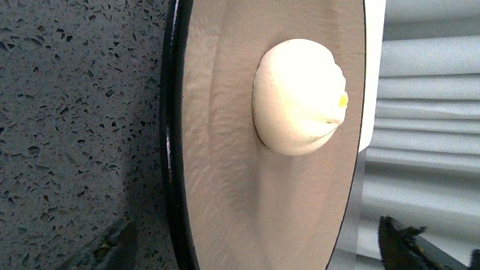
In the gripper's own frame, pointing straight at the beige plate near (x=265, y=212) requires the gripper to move down.
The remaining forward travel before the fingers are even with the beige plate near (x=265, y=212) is 6.7 cm.
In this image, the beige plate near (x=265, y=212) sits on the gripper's right.
